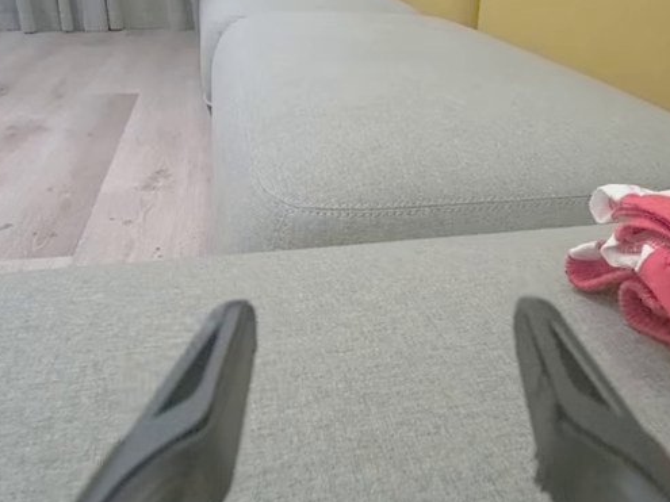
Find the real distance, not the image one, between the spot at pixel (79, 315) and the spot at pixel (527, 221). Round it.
About 38 cm.
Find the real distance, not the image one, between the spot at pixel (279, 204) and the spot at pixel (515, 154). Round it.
About 22 cm.
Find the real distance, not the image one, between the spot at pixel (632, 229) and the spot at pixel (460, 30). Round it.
About 113 cm.
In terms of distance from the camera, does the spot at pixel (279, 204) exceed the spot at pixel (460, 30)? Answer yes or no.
No.
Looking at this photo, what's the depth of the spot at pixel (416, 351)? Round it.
About 27 cm.
